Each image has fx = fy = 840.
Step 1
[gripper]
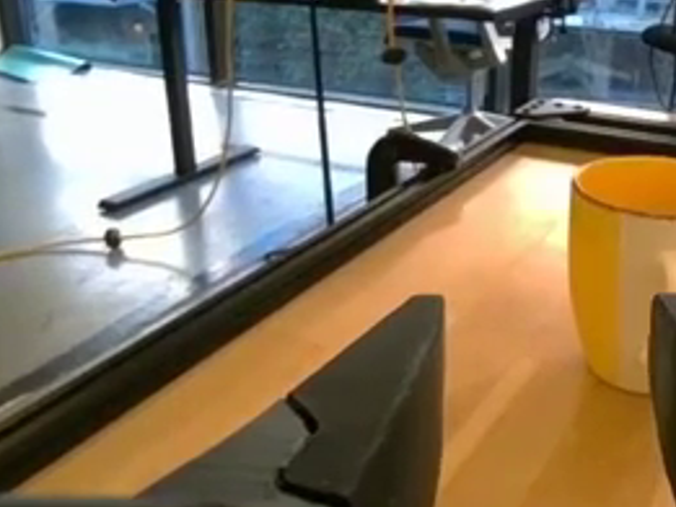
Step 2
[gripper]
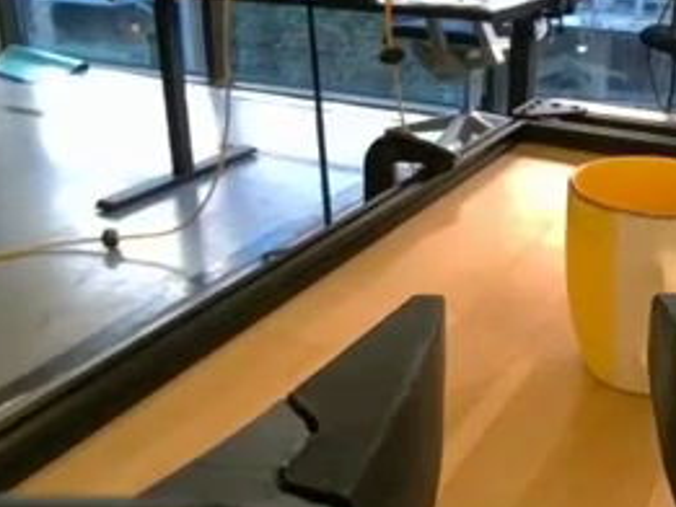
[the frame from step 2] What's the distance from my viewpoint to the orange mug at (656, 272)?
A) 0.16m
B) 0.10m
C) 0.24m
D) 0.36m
D) 0.36m
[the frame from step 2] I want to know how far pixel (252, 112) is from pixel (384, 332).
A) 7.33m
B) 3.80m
B) 3.80m
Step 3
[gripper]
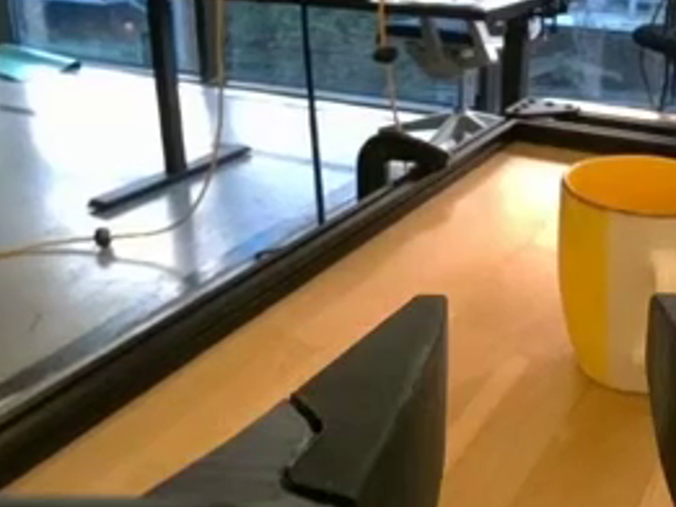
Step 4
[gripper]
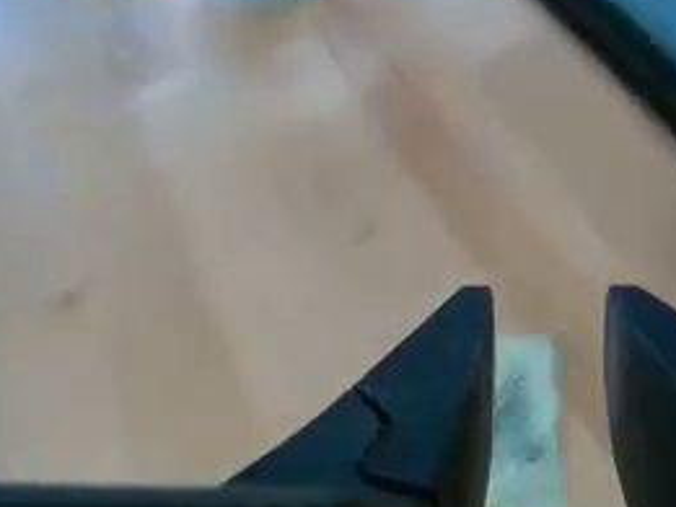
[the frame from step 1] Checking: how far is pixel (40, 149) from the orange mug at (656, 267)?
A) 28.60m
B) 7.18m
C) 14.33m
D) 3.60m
D) 3.60m
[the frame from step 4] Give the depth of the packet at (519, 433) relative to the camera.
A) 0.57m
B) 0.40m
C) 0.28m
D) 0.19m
C) 0.28m
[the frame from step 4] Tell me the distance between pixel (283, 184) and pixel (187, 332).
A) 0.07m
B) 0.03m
A) 0.07m
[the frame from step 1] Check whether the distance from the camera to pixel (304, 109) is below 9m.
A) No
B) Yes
B) Yes
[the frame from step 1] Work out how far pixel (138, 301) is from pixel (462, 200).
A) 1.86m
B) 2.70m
A) 1.86m
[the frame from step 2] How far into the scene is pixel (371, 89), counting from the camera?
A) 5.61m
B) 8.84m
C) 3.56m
C) 3.56m
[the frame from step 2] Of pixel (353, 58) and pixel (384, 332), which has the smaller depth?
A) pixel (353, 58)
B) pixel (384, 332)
B) pixel (384, 332)
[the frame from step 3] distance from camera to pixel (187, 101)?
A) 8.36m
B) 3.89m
B) 3.89m
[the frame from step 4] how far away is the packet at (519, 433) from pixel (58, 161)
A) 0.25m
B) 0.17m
A) 0.25m
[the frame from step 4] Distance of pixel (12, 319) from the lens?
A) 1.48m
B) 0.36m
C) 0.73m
B) 0.36m
